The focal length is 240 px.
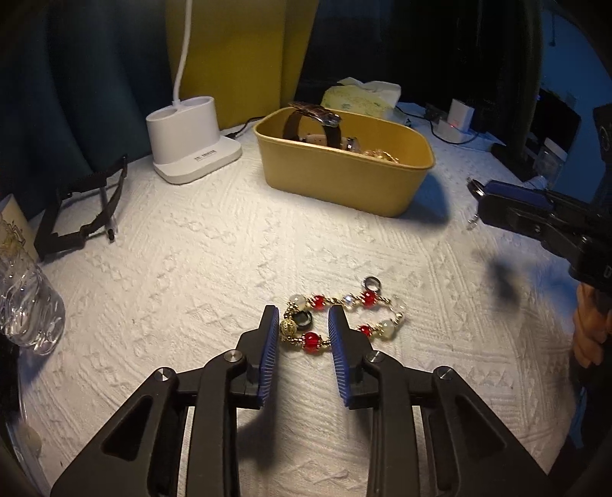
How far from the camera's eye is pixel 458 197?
0.230 metres

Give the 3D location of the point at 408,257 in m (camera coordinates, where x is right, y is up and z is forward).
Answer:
(0.081, -0.005, 0.169)

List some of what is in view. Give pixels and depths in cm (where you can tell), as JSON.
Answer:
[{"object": "black folding stand", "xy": [84, 207]}, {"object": "yellow box", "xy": [344, 184], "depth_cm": 18.5}, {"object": "beaded bracelet", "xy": [318, 302]}]

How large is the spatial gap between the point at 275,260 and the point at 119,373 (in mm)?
132

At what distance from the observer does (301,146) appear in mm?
167

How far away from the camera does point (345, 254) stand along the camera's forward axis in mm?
168

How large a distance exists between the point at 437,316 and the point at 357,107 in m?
0.301

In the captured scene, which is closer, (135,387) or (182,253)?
(135,387)

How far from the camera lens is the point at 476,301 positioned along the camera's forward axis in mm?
142

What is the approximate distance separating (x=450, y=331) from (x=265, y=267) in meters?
0.134

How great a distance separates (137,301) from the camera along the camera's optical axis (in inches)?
5.14

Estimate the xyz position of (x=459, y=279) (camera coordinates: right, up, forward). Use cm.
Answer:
(12.3, -2.3, 15.6)

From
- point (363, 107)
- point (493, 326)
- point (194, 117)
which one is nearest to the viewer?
point (493, 326)

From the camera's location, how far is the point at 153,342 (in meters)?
0.114

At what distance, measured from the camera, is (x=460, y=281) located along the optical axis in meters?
0.154

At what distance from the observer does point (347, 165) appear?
168 millimetres

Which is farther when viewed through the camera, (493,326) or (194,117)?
(194,117)

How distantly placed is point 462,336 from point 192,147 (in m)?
0.323
